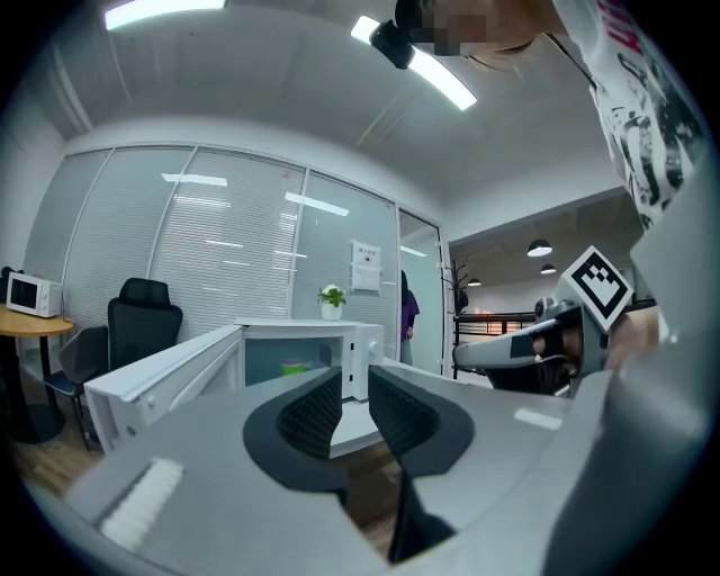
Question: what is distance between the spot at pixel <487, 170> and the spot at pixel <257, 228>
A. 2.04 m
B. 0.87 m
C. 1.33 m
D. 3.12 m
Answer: D

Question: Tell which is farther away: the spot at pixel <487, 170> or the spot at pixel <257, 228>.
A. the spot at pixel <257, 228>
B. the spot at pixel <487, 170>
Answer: B

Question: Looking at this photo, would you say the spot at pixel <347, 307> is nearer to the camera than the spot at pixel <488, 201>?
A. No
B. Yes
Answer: B

